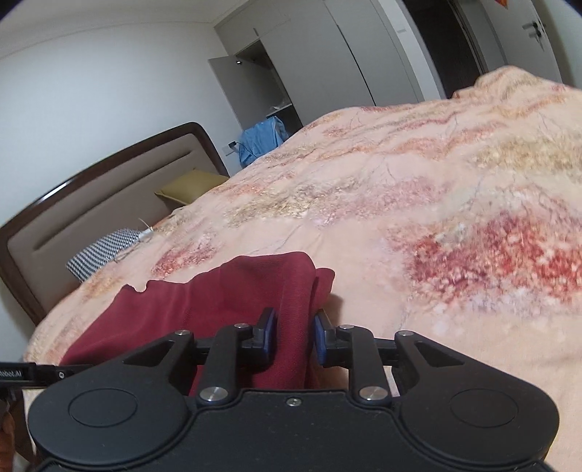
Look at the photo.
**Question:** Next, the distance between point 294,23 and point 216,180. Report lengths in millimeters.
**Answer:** The distance is about 2013 millimeters.

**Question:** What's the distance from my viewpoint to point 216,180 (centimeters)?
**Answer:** Depth: 169.3 centimeters.

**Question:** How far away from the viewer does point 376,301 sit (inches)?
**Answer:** Looks like 7.8 inches.

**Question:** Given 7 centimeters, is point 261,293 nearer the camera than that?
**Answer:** nope

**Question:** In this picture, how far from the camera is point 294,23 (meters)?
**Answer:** 2.093 meters or so.

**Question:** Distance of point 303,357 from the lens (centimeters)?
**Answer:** Maybe 11.1 centimeters.

